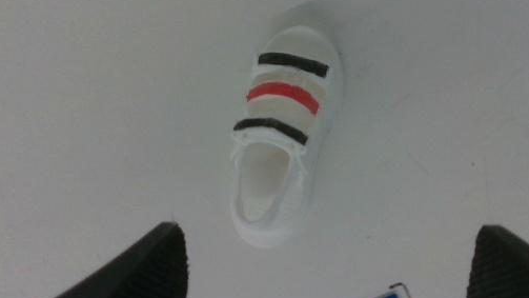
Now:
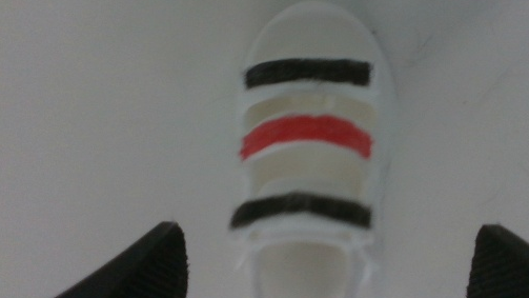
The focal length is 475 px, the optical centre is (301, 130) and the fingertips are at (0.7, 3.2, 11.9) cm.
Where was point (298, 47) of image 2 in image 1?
[291, 49]
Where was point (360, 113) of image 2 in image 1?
[317, 91]
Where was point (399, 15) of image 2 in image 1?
[356, 47]
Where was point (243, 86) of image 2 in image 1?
[256, 62]
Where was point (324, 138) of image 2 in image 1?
[293, 97]
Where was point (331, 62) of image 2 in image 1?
[307, 60]
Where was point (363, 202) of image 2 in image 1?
[305, 133]
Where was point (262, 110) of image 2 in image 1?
[264, 77]
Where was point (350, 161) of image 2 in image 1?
[304, 113]
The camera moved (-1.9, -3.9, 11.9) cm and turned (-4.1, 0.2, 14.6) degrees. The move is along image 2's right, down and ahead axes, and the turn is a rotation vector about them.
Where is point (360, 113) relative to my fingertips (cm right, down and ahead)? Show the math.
Same point in image 1: (317, 91)
Lens distortion: small
Without the rotation = (317, 91) rotated by (4.1, -0.2, -14.6) degrees = (301, 54)
Disparity in x = 301 - 360 = -59 px
Pixels from centre = 301 - 301 = 0 px
Depth = (focal length * move right - pixels from centre * move ahead) / disparity = (475 * (-1.9) - 0 * 11.9) / (-59) = (-902.5 - 0) / (-59) = -902.5 / (-59) = 15.3 cm
Right of the camera = (x - centre x) * depth / focal length = (360 - 301) * 15.3 / 475 = 1.9 cm
Down from the camera = (y - centre y) * depth / focal length = (113 - 130) * 15.3 / 475 = -0.5 cm
From the fingertips = (right, down, depth) - fingertips = (1.9, -0.5, 15.3) - (0.7, 3.2, 11.9) = (1.2, -3.7, 3.4) cm
Between the fingers? no
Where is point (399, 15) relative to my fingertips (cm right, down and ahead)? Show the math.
Same point in image 1: (356, 47)
Lens distortion: small
Without the rotation = (356, 47) rotated by (4.1, -0.2, -14.6) degrees = (328, 1)
Disparity in x = 328 - 399 = -71 px
Pixels from centre = 328 - 301 = 27 px
Depth = (focal length * move right - pixels from centre * move ahead) / disparity = (475 * (-1.9) - 27 * 11.9) / (-71) = (-902.5 - 321.3) / (-71) = -1223.8 / (-71) = 17.2 cm
Right of the camera = (x - centre x) * depth / focal length = (399 - 301) * 17.2 / 475 = 3.5 cm
Down from the camera = (y - centre y) * depth / focal length = (15 - 130) * 17.2 / 475 = -4.2 cm
From the fingertips = (right, down, depth) - fingertips = (3.5, -4.2, 17.2) - (0.7, 3.2, 11.9) = (2.8, -7.4, 5.3) cm
Between the fingers? no
